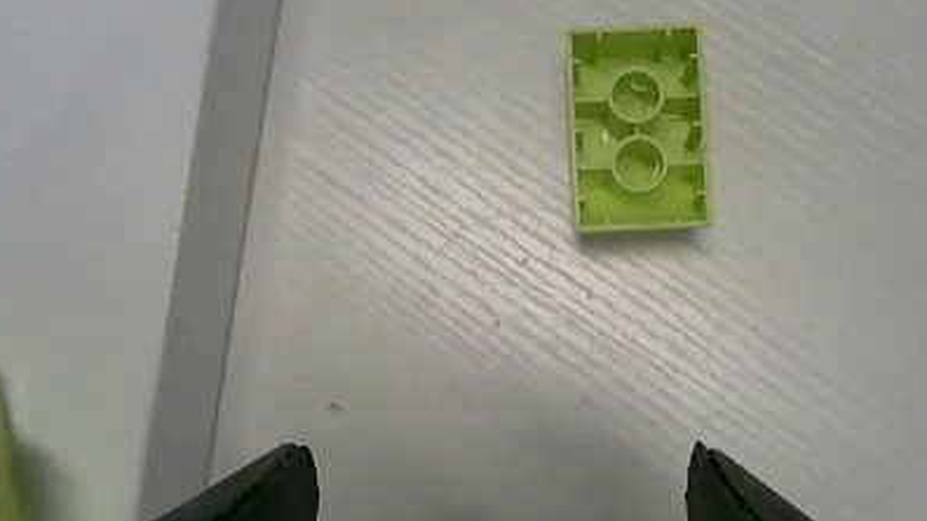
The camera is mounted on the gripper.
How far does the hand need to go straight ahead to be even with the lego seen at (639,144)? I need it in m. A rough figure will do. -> 0.09 m.
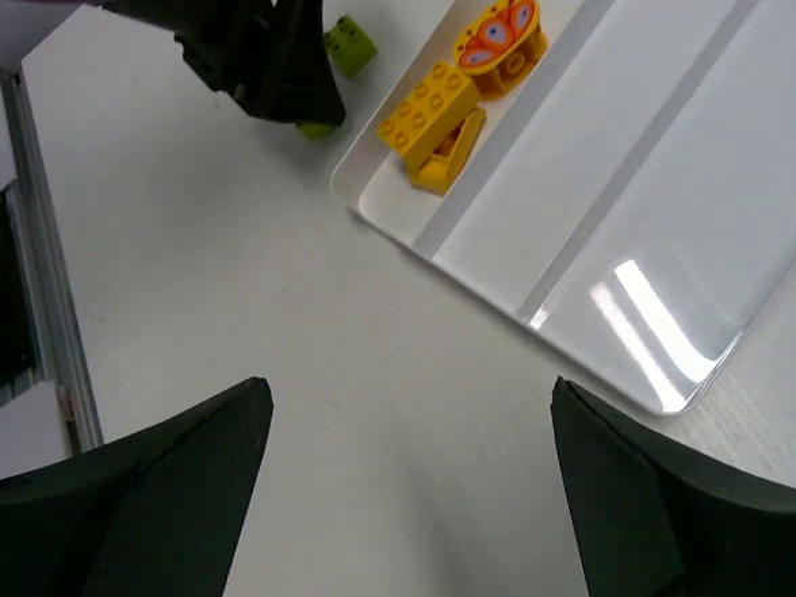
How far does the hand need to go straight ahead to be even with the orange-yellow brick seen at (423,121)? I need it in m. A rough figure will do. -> 0.23 m.
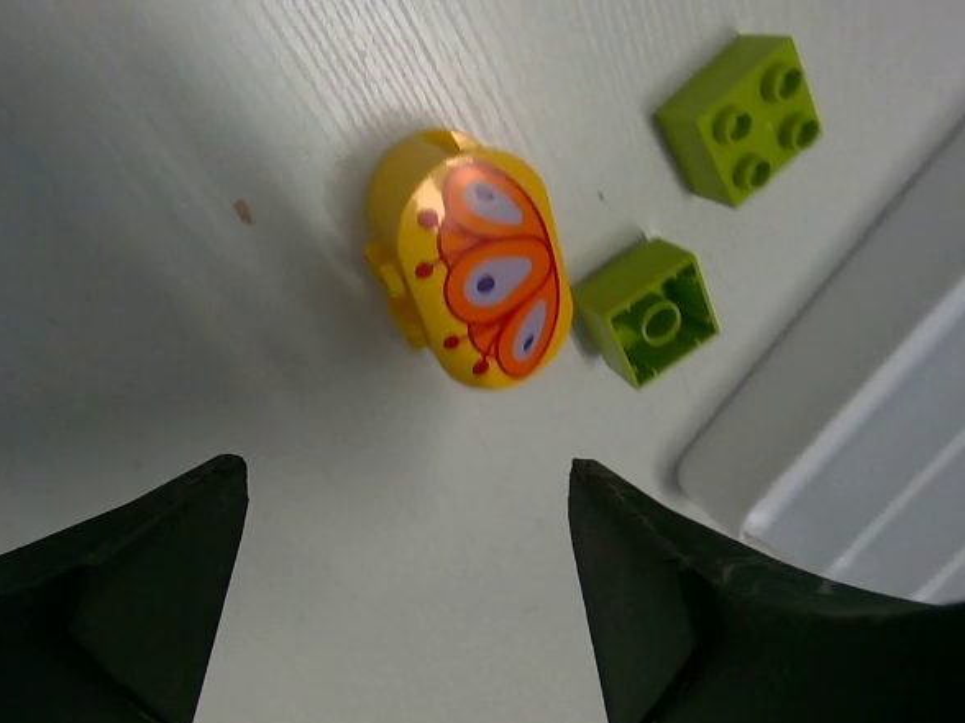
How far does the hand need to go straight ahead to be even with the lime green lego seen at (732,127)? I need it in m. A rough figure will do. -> 0.08 m.
